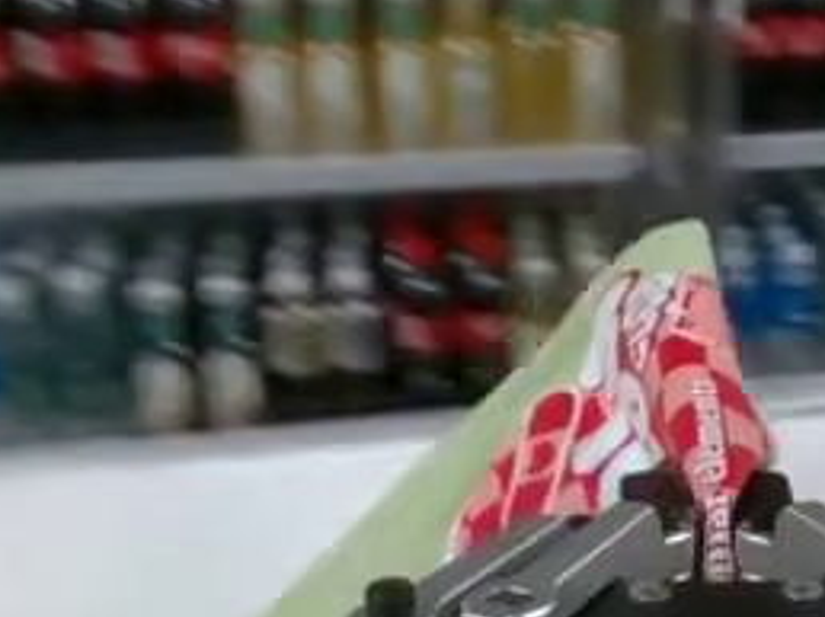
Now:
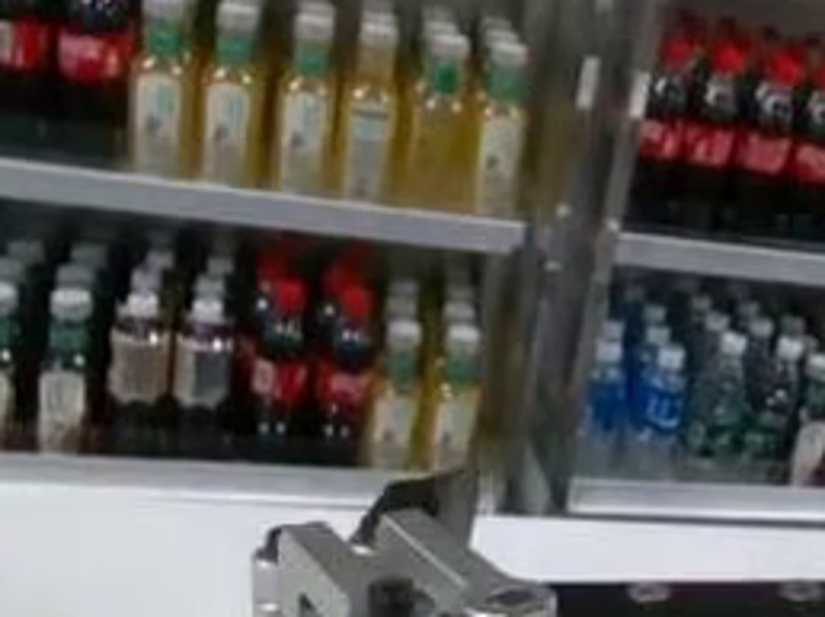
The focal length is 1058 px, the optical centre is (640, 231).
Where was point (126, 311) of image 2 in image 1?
[267, 289]
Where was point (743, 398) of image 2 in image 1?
out of view
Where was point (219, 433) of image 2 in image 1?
[379, 389]
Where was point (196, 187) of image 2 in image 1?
[317, 162]
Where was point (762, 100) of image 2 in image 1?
out of view
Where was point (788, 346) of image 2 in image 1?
out of view
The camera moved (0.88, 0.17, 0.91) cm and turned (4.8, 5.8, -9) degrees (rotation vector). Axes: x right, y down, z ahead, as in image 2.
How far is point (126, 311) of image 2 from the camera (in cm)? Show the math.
In image 1: (267, 289)
Lens distortion: small
Without the rotation = (267, 289) rotated by (-4.8, -5.8, 9) degrees = (127, 312)
Shift in x = 127 - 126 = 1 px, too small to triangulate
Estimated depth ~ 116.4 cm
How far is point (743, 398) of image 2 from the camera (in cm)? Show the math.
In image 1: out of view, so can't triangulate
Estimated depth ~ 139.2 cm
